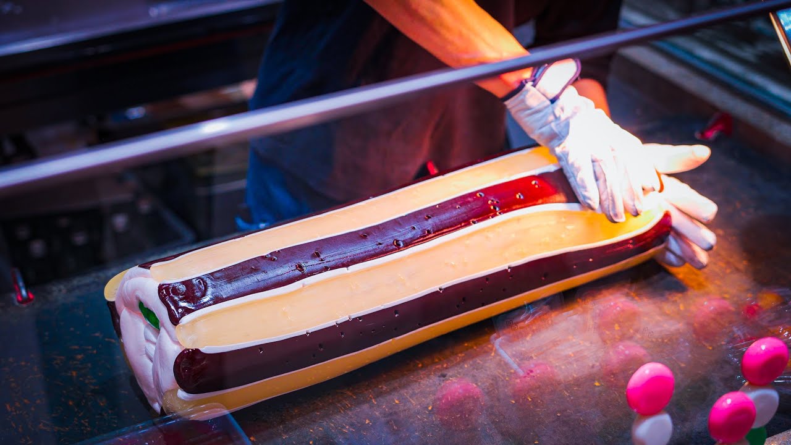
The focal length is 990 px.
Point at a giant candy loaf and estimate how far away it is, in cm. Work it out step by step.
Location: (362, 283)
Endpoints: (125, 350), (659, 199)
Size in the image = sqrt((659 - 125)^2 + (350 - 199)^2) = 555 px
Physical size ≈ 56.0 cm
Depth = focal length * physical size / size in the image = 990 * 56.0 / 555 = 99.9 cm
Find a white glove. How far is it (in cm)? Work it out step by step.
Location: (584, 141)
Endpoints: (530, 78), (642, 208)
Size in the image = sqrt((642 - 530)^2 + (208 - 78)^2) = 172 px
Physical size ≈ 18.6 cm
Depth = focal length * physical size / size in the image = 990 * 18.6 / 172 = 107.1 cm
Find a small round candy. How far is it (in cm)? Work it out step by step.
Location: (650, 389)
Endpoints: (637, 413), (664, 365)
Size in the image = sqrt((664 - 637)^2 + (413 - 365)^2) = 55 px
Physical size ≈ 5.2 cm
Depth = focal length * physical size / size in the image = 990 * 5.2 / 55 = 93.6 cm
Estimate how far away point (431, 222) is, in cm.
103.6
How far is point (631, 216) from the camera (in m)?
1.113
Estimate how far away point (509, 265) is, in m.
1.046
